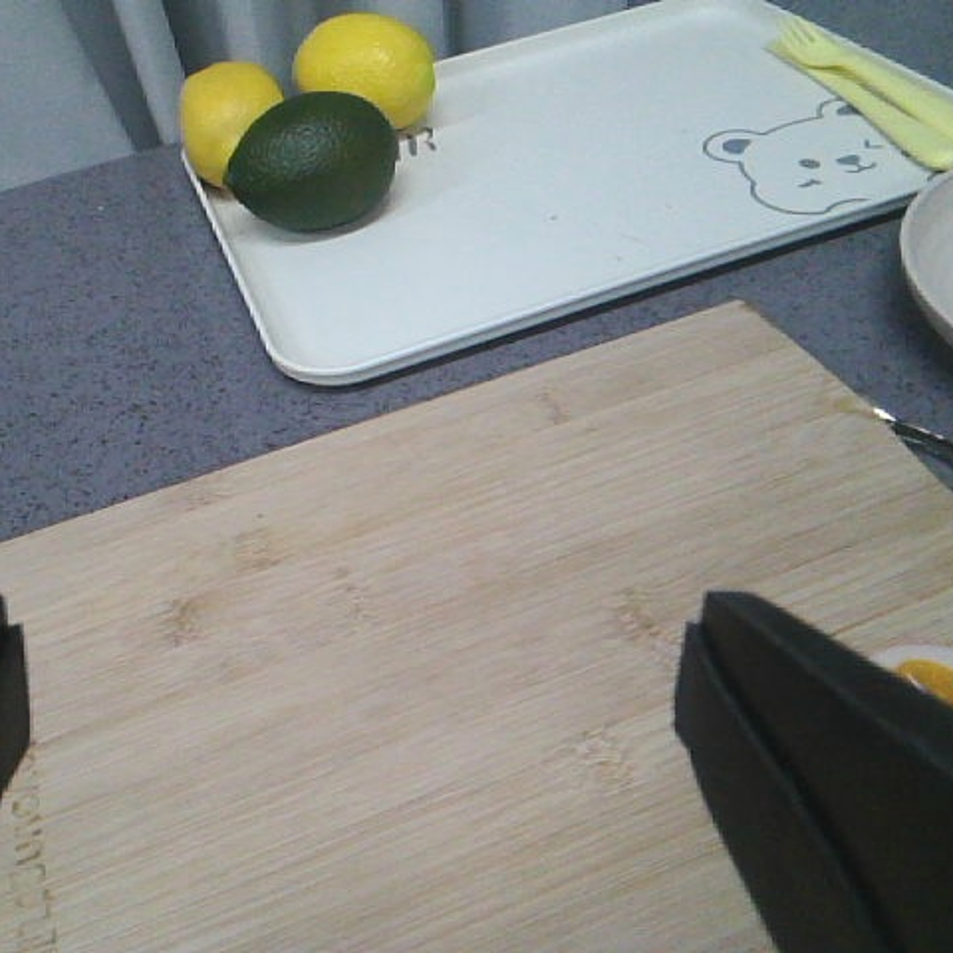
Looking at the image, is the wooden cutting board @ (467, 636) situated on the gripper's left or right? Right.
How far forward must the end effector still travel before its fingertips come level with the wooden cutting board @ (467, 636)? 16.0 cm.
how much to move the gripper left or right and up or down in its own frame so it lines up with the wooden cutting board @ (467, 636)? Right by 3.9 cm; down by 8.9 cm.
